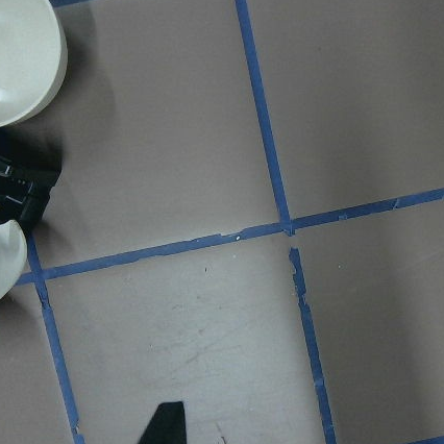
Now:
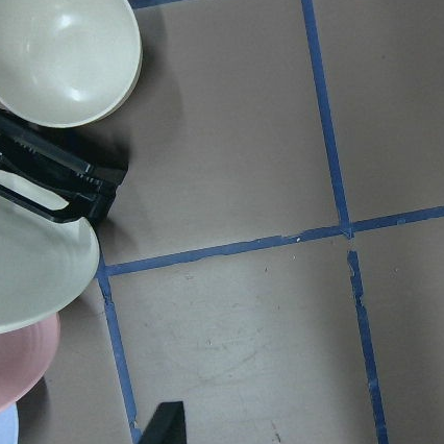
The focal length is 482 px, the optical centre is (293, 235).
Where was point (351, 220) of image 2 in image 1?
[292, 217]
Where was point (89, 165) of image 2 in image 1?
[12, 166]
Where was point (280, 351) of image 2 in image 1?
[224, 352]
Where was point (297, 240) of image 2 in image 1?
[237, 238]
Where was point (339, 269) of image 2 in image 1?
[281, 267]
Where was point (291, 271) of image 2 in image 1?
[232, 270]
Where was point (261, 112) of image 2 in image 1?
[195, 108]
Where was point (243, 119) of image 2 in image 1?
[177, 116]
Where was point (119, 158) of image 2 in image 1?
[52, 160]
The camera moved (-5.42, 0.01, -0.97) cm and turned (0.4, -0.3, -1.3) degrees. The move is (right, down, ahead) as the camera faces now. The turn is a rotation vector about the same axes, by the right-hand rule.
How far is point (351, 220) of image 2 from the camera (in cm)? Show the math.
In image 1: (292, 217)
Lens distortion: small
Without the rotation = (292, 217) rotated by (-0.4, 0.3, 1.3) degrees = (295, 220)
Parallax in x = 295 − 351 = -56 px
Pixels from centre = 295 − 293 = 2 px
Depth = (focal length × move right − pixels from centre × move ahead) ÷ parallax = (482 × (-5.42) − 2 × (-0.97)) ÷ (-56) = (-2612.44 − (-1.94)) ÷ (-56) = -2610.5 ÷ (-56) = 46.6 cm
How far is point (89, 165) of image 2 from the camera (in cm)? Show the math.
In image 1: (12, 166)
Lens distortion: small
Without the rotation = (12, 166) rotated by (-0.4, 0.3, 1.3) degrees = (17, 163)
Parallax in x = 17 − 89 = -72 px
Pixels from centre = 17 − 293 = -276 px
Depth = (focal length × move right − pixels from centre × move ahead) ÷ parallax = (482 × (-5.42) − (-276) × (-0.97)) ÷ (-72) = (-2612.44 − 267.72) ÷ (-72) = -2880.16 ÷ (-72) = 40.0 cm
